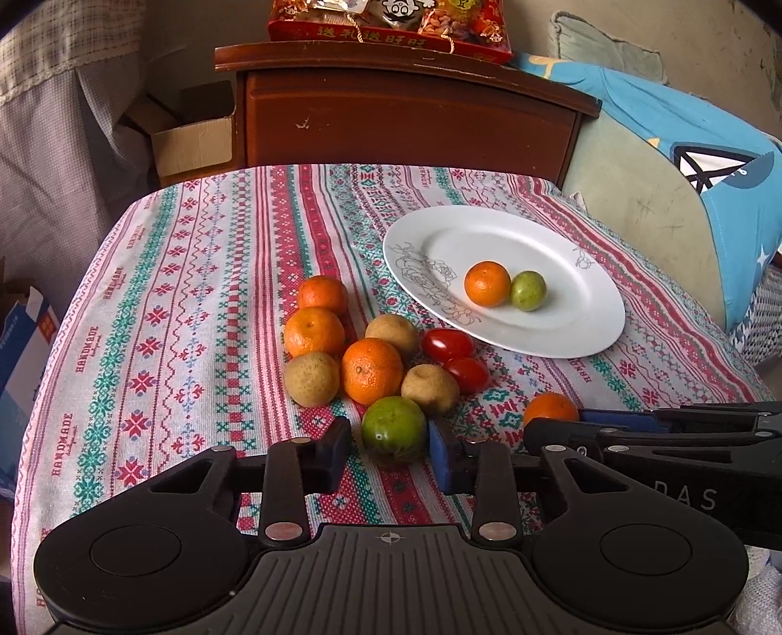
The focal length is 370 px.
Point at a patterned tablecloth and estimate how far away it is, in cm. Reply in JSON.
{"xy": [186, 303], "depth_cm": 22.0}
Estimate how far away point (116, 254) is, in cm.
24.9
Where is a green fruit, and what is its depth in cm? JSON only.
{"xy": [394, 426], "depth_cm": 14.9}
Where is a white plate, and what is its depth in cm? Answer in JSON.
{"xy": [577, 313], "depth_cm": 25.7}
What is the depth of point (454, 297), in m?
0.248
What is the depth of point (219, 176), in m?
0.330
